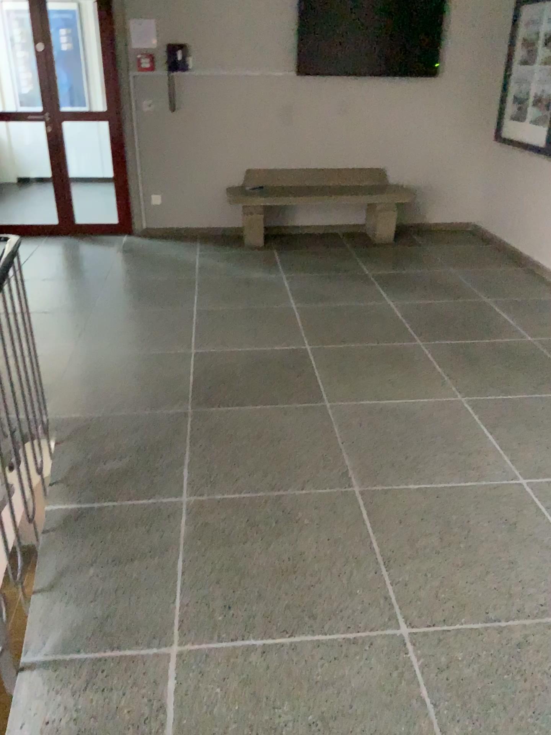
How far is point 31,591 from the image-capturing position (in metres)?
1.94

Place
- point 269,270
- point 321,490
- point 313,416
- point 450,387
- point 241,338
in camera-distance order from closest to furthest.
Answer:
point 321,490
point 313,416
point 450,387
point 241,338
point 269,270

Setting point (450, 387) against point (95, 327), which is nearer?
point (450, 387)

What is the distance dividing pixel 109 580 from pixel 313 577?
0.67 meters

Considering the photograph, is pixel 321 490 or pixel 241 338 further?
pixel 241 338

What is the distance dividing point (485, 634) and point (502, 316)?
106 inches

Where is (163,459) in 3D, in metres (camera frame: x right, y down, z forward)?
(-0.47, 0.43, 2.61)

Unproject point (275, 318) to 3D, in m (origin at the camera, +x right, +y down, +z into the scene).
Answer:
(0.01, -0.27, 4.03)

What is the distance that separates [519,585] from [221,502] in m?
1.09

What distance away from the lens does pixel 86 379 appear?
3262mm

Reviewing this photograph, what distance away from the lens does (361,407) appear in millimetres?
3031

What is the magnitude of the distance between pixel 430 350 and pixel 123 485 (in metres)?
2.01

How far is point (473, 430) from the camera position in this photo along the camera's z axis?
9.32 ft

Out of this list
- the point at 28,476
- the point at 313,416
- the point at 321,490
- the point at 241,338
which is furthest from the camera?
the point at 241,338

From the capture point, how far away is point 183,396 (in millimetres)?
3109

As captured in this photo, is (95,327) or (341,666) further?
(95,327)

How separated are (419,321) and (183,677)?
9.37 ft

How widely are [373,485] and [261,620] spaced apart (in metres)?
0.81

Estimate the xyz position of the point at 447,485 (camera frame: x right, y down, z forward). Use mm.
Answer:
(702, 509, 2469)

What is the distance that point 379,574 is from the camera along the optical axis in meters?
2.03

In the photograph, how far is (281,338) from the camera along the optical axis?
12.3 ft

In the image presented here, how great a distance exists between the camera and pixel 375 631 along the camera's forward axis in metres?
1.82

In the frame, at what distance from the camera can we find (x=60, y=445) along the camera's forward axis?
8.93ft
